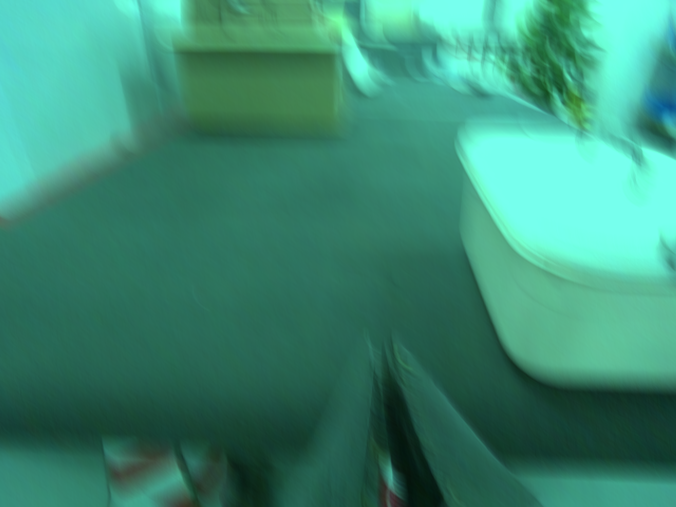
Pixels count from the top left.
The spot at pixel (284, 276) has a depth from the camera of 55.5 centimeters.
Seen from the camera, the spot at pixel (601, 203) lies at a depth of 34.9 centimeters.
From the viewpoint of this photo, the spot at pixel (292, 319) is 47.6 centimeters away.
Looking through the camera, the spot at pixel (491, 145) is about 49.6 centimeters away.
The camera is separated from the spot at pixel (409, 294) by 51.9 centimeters.
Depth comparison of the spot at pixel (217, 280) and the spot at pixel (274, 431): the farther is the spot at pixel (217, 280).
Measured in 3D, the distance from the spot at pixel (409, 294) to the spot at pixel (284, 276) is 16.2 centimeters.
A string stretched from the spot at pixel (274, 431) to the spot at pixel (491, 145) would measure 38.9 centimeters.
